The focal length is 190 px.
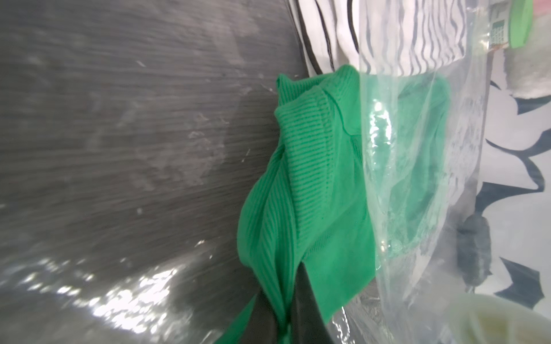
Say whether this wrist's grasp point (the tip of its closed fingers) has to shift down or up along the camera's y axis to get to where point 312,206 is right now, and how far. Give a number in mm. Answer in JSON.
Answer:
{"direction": "up", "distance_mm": 35}

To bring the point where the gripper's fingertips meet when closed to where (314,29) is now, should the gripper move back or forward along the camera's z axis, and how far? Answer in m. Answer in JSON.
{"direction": "forward", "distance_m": 0.032}

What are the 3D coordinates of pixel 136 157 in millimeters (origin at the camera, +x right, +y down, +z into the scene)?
(-63, -5, 86)

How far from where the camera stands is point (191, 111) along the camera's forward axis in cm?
9.6

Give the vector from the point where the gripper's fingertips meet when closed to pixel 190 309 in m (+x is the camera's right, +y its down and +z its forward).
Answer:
(-0.048, 0.023, 0.012)

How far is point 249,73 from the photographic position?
11.0 cm

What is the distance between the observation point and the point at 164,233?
3.79 inches

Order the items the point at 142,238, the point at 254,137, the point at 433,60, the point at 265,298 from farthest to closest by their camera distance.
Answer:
the point at 433,60
the point at 254,137
the point at 142,238
the point at 265,298

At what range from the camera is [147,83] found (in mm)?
85

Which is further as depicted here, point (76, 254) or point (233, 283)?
point (233, 283)

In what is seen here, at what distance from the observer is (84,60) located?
0.073 meters

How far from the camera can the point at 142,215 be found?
90 millimetres

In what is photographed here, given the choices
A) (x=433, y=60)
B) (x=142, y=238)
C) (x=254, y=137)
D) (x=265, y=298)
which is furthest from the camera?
(x=433, y=60)

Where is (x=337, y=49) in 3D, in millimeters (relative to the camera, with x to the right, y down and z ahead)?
(43, -80, 138)

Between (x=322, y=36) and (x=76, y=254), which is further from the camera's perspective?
(x=322, y=36)

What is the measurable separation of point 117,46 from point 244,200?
0.088m

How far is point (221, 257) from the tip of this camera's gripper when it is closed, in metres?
0.039

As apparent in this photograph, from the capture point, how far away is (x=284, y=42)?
0.119m

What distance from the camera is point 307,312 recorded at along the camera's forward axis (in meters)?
0.063

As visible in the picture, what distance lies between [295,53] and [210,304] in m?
0.155

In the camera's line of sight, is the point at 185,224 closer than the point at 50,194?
No

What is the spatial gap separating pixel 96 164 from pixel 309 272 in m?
0.104

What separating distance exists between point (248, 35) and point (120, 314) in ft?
0.478

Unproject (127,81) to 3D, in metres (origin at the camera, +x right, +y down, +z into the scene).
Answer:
(-0.063, -0.034, 0.081)

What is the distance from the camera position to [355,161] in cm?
10.6

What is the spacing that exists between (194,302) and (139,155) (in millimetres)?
81

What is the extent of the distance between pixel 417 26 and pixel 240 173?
0.207 m
